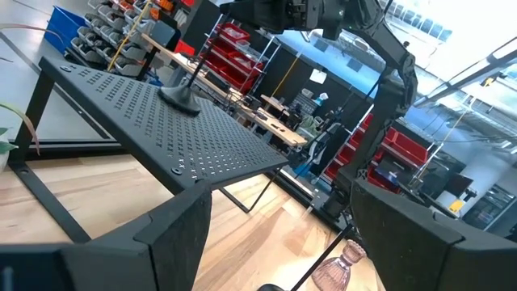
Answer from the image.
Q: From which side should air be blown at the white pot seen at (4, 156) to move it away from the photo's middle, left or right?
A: right
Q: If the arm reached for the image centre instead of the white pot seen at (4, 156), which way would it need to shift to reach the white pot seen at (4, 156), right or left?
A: left
